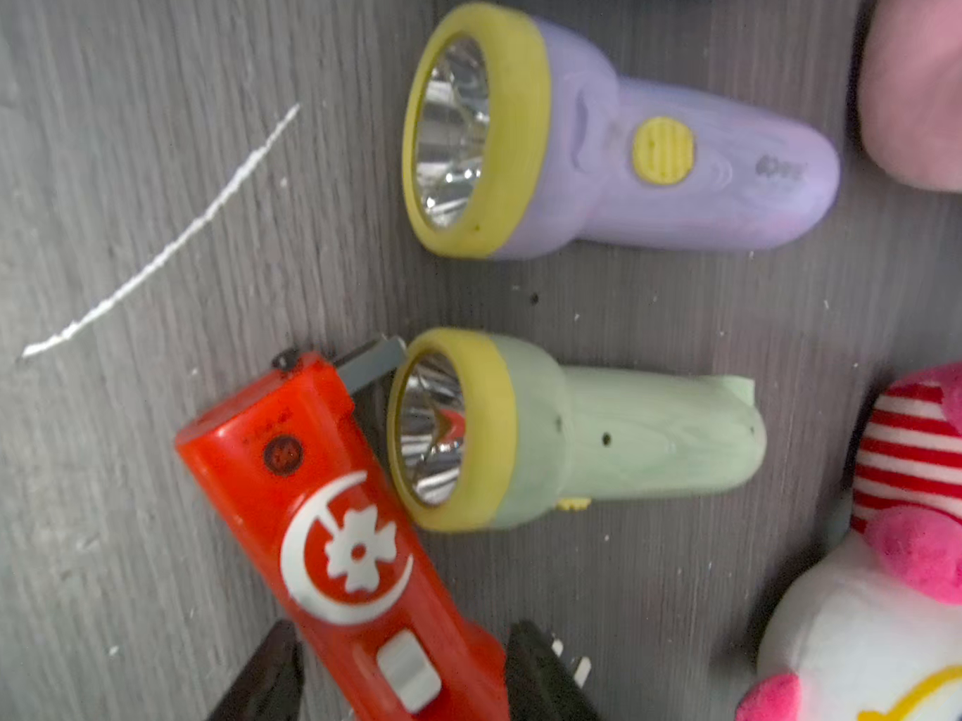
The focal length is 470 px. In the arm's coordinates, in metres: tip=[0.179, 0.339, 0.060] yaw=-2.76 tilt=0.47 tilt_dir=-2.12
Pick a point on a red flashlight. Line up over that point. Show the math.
Red flashlight: at (348, 553)
Where the gripper would land: (403, 615)
Offset right in the picture ≈ -0.012 m
Offset up in the picture ≈ 0.016 m
Picture right, in the arm's axes = (cos(yaw), sin(yaw)) = (cos(-2.76), sin(-2.76)) = (-0.928, -0.372)
Picture up, in the arm's axes = (-sin(yaw), cos(yaw)) = (0.372, -0.928)
Move = offset right × picture right + offset up × picture up = -0.012 × (-0.928, -0.372) + 0.016 × (0.372, -0.928) = (0.017, -0.010) m
New position = tip + move = (0.179, 0.339) + (0.017, -0.010) = (0.196, 0.329) m
Length of the move = √(0.017² + (-0.010)²) = 0.01972 m
Lined up before moving (within 0.02 m)? 0.01972 < 0.02, so yes
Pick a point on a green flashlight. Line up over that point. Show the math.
Green flashlight: at (568, 428)
Where the gripper would land: (403, 615)
Offset right in the picture ≈ 0.035 m
Offset up in the picture ≈ 0.038 m
Picture right, in the arm's axes = (cos(yaw), sin(yaw)) = (cos(-2.76), sin(-2.76)) = (-0.928, -0.372)
Picture up, in the arm's axes = (-sin(yaw), cos(yaw)) = (0.372, -0.928)
Move = offset right × picture right + offset up × picture up = 0.035 × (-0.928, -0.372) + 0.038 × (0.372, -0.928) = (-0.018, -0.048) m
New position = tip + move = (0.179, 0.339) + (-0.018, -0.048) = (0.161, 0.291) m
Length of the move = √((-0.018)² + (-0.048)²) = 0.051 m
Lined up before moving (within 0.02 m)? 0.051 ≥ 0.02, so no
